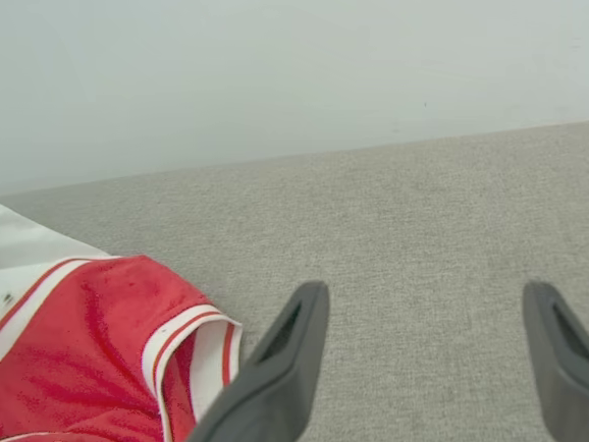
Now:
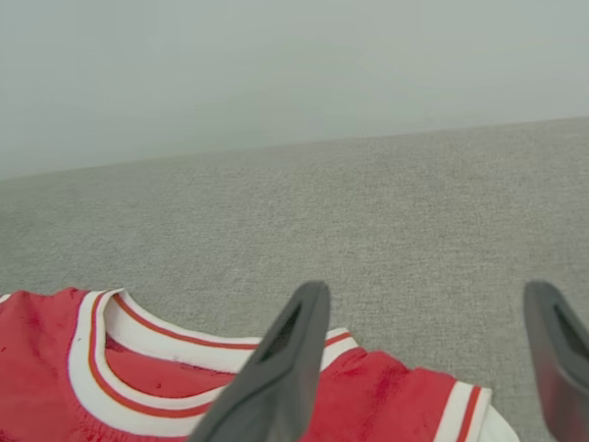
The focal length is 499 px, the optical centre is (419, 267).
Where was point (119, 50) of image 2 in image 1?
[89, 69]
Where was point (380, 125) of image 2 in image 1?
[351, 137]
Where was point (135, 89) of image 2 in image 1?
[105, 107]
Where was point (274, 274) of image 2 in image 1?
[242, 289]
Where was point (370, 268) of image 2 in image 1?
[335, 280]
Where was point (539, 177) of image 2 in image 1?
[499, 188]
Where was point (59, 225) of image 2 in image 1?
hidden
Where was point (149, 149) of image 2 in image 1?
[121, 166]
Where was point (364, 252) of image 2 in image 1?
[329, 265]
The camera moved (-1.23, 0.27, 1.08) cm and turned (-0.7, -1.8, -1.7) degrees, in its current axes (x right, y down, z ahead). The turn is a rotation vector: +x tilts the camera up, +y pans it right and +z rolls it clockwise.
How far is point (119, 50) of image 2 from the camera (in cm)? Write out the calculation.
Match in image 1: (89, 69)
Lens distortion: too large to triangulate
Depth ≈ 54.7 cm
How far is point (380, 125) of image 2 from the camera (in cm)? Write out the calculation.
Match in image 1: (351, 137)
Lens distortion: small
With the camera's turn undone = (351, 137) rotated by (0.7, 1.8, 1.7) degrees = (371, 129)
Disparity in x = 371 − 380 = -9 px, too small to triangulate
Depth ≈ 59.5 cm
